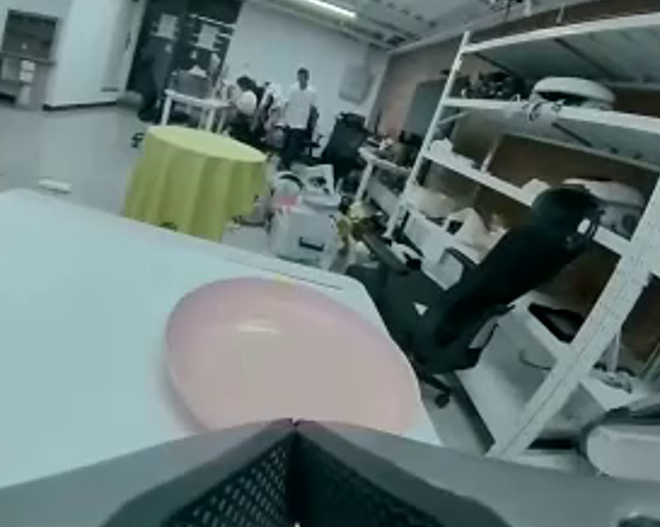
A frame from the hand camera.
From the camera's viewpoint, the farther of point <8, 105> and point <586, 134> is point <8, 105>.
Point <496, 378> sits 1.8 meters from the camera.
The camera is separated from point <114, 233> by 0.5 meters.
